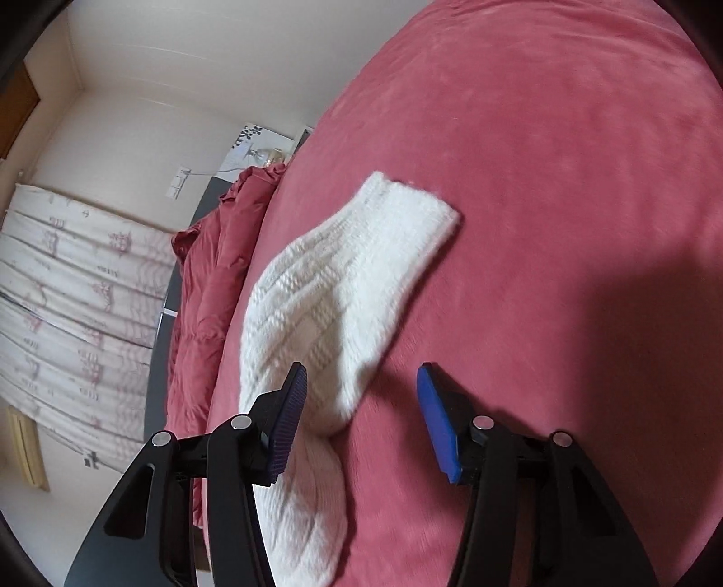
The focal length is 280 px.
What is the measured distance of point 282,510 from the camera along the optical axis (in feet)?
0.36

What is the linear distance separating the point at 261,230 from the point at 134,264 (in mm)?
1183

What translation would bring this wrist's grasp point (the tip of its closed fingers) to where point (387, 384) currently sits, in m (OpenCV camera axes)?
(0.012, 0.006, 0.008)

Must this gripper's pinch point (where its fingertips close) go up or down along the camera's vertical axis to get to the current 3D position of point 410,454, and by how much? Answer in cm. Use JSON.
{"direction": "down", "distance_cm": 3.5}

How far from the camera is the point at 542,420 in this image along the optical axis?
7.4cm

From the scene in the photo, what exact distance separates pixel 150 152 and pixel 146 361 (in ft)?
5.00

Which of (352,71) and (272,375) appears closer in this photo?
(272,375)

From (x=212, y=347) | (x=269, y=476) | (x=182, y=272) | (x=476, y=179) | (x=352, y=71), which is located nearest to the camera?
(x=269, y=476)

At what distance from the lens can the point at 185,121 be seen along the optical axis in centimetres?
152.7

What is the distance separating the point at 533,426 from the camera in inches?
2.99

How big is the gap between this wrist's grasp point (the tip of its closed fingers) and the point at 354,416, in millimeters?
37

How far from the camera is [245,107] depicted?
4.924 feet

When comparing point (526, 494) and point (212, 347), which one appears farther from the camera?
point (212, 347)

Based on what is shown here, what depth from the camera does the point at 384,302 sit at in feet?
0.47

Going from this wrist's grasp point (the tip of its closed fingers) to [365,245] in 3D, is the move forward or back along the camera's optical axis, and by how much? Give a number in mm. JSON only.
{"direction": "forward", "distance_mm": 38}

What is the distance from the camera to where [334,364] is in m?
0.15

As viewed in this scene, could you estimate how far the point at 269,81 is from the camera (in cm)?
121.6

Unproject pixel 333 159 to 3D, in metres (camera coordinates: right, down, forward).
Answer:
(-0.044, -0.217, 0.387)

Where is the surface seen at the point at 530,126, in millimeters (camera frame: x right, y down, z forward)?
(90, -94, 108)

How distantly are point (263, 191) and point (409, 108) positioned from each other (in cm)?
92.6

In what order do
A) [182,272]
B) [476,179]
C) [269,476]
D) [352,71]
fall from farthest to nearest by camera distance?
[182,272]
[352,71]
[476,179]
[269,476]

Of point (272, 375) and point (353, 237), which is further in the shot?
point (353, 237)

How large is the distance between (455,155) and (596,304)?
129 millimetres

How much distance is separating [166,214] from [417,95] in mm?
1956

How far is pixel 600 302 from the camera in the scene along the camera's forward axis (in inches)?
2.66

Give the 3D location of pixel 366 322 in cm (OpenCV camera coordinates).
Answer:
(0.2, 1.1, 14.9)

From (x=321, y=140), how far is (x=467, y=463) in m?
0.66
